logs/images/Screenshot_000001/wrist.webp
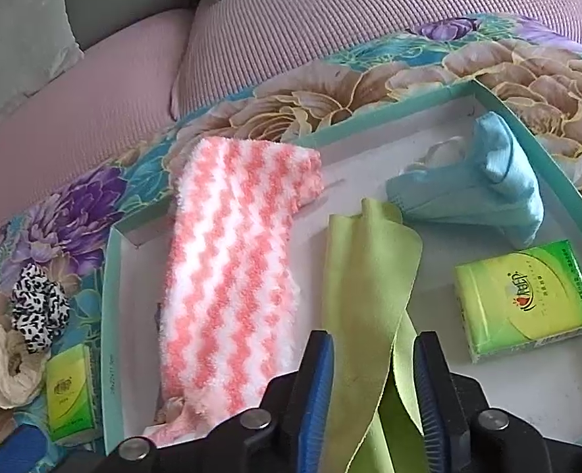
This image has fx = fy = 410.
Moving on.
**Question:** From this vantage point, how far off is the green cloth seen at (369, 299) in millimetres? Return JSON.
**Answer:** {"estimate_mm": 198}

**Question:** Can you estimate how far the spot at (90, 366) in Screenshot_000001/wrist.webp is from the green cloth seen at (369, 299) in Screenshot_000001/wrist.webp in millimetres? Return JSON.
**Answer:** {"estimate_mm": 202}

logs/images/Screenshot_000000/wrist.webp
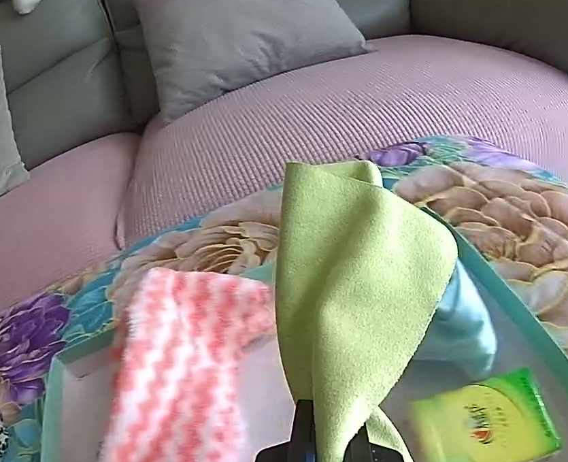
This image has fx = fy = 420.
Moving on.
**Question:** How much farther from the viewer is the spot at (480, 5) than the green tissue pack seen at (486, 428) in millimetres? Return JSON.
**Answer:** {"estimate_mm": 597}

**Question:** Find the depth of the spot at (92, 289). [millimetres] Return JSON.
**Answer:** {"estimate_mm": 370}

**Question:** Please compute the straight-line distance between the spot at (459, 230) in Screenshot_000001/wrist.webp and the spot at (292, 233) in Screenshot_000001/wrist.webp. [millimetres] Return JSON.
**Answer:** {"estimate_mm": 105}

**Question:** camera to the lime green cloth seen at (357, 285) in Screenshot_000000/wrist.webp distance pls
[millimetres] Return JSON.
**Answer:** {"estimate_mm": 122}

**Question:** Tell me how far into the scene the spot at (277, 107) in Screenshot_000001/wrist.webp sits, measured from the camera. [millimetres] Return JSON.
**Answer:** {"estimate_mm": 358}

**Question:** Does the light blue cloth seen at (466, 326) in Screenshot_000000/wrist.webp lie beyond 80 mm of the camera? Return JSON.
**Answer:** {"estimate": true}

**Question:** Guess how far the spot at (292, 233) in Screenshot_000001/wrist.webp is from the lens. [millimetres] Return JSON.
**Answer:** {"estimate_mm": 263}

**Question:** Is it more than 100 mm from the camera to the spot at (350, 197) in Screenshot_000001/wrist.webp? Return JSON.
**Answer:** {"estimate": true}

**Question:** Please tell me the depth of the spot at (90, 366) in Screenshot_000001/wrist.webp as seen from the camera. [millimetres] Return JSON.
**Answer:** {"estimate_mm": 254}

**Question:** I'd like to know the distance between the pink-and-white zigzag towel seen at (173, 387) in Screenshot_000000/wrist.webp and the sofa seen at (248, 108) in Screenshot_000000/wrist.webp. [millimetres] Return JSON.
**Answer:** {"estimate_mm": 508}

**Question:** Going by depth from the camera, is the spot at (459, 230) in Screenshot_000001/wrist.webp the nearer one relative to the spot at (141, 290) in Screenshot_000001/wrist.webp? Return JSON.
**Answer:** {"estimate": true}

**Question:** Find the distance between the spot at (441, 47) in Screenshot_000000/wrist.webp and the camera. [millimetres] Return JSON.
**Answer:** {"estimate_mm": 713}

